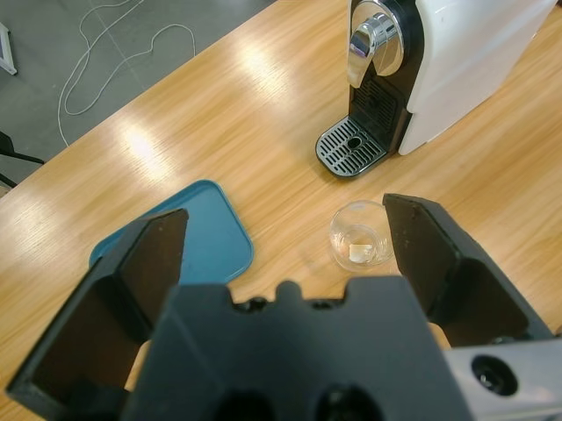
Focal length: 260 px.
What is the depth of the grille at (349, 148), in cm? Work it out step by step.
True size ≈ 7.6 cm
Opposite edges: (329, 169), (365, 132)
Size in pixels = sqrt((365 - 329)^2 + (169 - 132)^2) = 52 px
Depth = focal length * true size / size in pixels = 260 * 7.6 / 52 = 38.0 cm
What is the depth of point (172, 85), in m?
0.500
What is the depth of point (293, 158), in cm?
41.0
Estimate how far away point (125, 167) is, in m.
0.464
